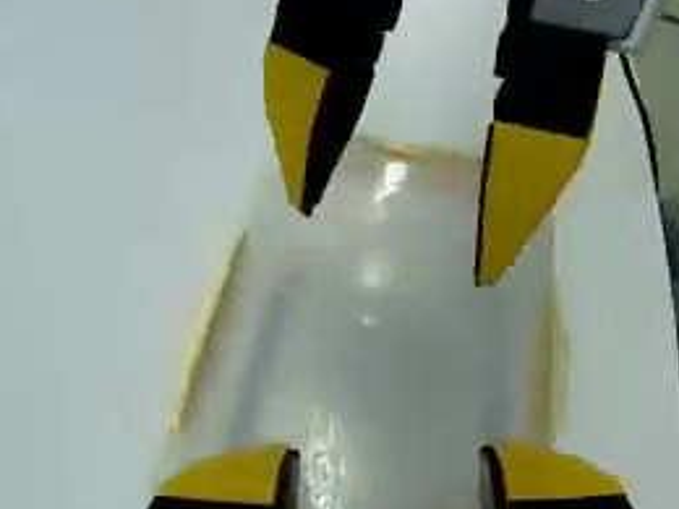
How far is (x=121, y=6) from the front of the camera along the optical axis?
1.215 feet

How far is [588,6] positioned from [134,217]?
23.8 cm

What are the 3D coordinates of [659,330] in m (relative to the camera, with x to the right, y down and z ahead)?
(0.154, 0.041, 0.237)

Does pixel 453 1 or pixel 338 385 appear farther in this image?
pixel 453 1

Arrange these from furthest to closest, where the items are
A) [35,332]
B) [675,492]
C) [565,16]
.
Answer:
[35,332], [675,492], [565,16]

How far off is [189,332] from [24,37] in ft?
0.95

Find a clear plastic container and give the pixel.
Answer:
[390, 340]

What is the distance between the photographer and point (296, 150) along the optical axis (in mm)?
159

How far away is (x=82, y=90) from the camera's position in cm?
32.3

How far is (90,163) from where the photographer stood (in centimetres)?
29.1

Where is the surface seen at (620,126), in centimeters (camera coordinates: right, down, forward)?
(17.4, -7.8, 30.7)

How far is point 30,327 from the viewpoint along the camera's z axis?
0.24 meters

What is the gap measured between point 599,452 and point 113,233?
9.85 inches

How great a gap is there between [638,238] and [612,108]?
0.10 m

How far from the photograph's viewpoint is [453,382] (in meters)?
0.23

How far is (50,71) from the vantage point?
33.3 cm

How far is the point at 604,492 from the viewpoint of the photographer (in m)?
0.09

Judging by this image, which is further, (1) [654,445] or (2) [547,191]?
(1) [654,445]
